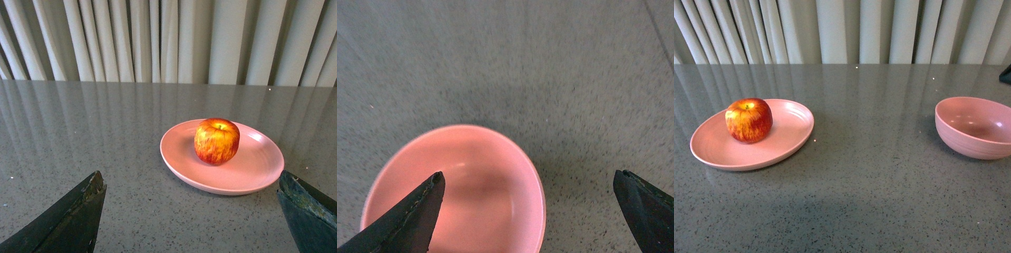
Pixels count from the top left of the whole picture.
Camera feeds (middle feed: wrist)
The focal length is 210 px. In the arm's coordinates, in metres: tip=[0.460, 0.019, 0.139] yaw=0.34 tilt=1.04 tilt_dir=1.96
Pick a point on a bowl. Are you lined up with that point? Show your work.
Bowl: pixel (468, 158)
Going straight down, the gripper lands at: (521, 209)
Gap right in the picture ≈ -0.050 m
Gap up in the picture ≈ 0.045 m
Picture right, in the arm's axes = (cos(yaw), sin(yaw)) = (cos(0.34), sin(0.34)) = (0.943, 0.333)
Picture up, in the arm's axes = (-sin(yaw), cos(yaw)) = (-0.333, 0.943)
Move = gap right × picture right + gap up × picture up = -0.050 × (0.943, 0.333) + 0.045 × (-0.333, 0.943) = (-0.062, 0.026) m
Goal = tip + move = (0.460, 0.019) + (-0.062, 0.026) = (0.398, 0.045) m
Length of the move = √((-0.062)² + 0.026²) = 0.067 m
Lined up (within 0.02 m)? 0.067 ≥ 0.02, so no
